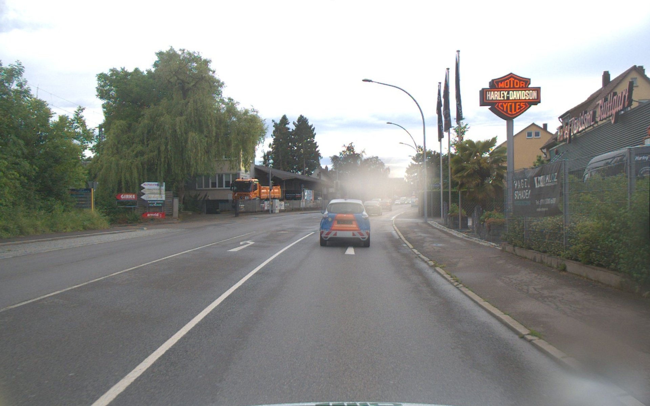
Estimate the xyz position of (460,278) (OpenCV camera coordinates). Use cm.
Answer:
(242, 140, 1014)

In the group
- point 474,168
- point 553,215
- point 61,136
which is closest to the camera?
point 553,215

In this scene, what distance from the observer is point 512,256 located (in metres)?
13.1

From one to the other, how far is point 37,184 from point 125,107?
23.5 metres

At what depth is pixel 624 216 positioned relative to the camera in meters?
8.39

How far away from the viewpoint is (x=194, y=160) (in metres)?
44.6

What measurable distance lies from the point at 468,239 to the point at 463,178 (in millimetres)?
5317

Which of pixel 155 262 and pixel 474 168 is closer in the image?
pixel 155 262

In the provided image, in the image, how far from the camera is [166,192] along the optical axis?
45.1 m

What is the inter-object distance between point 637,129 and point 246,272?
16.2 meters

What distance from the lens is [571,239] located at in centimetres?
1073

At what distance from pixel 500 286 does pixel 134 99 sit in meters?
46.3

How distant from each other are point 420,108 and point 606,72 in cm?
2587

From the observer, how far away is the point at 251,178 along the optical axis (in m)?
56.5

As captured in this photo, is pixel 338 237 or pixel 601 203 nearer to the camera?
pixel 601 203

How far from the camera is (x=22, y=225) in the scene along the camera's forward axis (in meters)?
22.4

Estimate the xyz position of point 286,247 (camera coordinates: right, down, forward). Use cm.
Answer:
(-132, 139, 1661)

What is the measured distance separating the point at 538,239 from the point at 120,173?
38.2m

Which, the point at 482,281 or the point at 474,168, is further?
the point at 474,168

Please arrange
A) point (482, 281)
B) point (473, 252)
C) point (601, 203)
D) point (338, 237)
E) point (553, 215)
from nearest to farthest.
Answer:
point (601, 203) < point (482, 281) < point (553, 215) < point (473, 252) < point (338, 237)

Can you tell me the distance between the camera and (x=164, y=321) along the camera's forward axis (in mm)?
6553

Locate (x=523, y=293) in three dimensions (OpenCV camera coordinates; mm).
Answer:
(2989, 1378, 8435)

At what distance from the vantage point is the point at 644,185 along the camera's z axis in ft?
26.9
